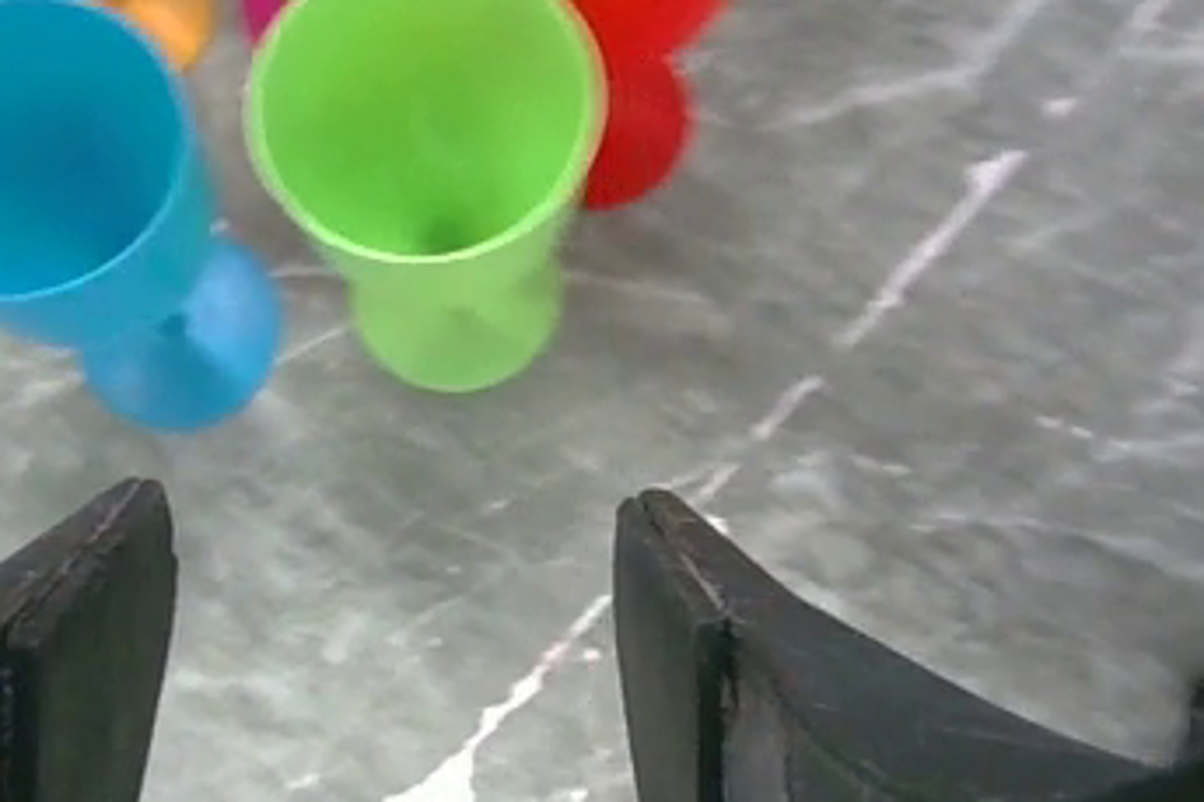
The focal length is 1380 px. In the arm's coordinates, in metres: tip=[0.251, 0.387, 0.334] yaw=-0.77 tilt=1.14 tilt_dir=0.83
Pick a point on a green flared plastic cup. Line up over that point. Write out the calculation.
Green flared plastic cup: at (432, 85)
Where the gripper would land: (506, 639)
Error right in the picture ~ -0.016 m
Error up in the picture ~ 0.149 m
Picture right, in the arm's axes = (cos(yaw), sin(yaw)) = (cos(-0.77), sin(-0.77)) = (0.718, -0.696)
Picture up, in the arm's axes = (-sin(yaw), cos(yaw)) = (0.696, 0.718)
Move = error right * picture right + error up * picture up = -0.016 * (0.718, -0.696) + 0.149 * (0.696, 0.718) = (0.092, 0.118) m
Goal = tip + move = (0.251, 0.387) + (0.092, 0.118) = (0.343, 0.505) m
Distance to move = sqrt(0.092**2 + 0.118**2) = 0.150 m
Lined up before moving (within 0.02 m)? 0.150 >= 0.02, so no
